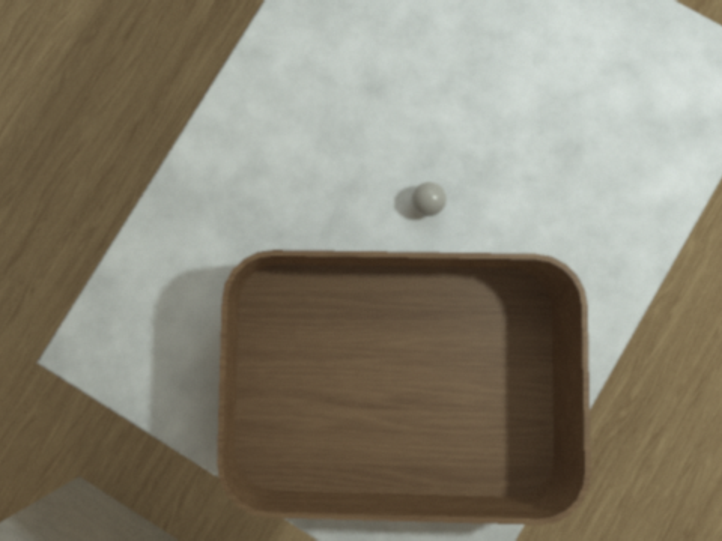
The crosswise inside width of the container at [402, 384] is 25.7 centimeters.
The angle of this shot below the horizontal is 84°.
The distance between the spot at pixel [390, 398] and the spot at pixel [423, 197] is 23.1 centimeters.
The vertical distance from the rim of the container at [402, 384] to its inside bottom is 9.3 centimeters.
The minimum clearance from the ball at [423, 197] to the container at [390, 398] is 5.0 centimeters.
